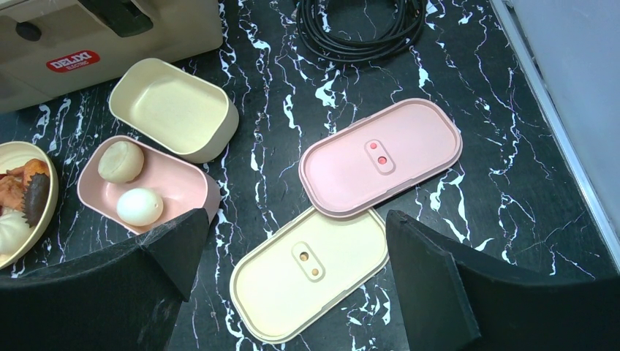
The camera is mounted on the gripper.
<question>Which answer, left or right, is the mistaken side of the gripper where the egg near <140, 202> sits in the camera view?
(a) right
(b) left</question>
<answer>(a) right</answer>
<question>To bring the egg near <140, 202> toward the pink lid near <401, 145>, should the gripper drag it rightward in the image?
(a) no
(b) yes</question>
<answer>(b) yes</answer>
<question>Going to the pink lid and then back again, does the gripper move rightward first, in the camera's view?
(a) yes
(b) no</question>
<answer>(a) yes</answer>
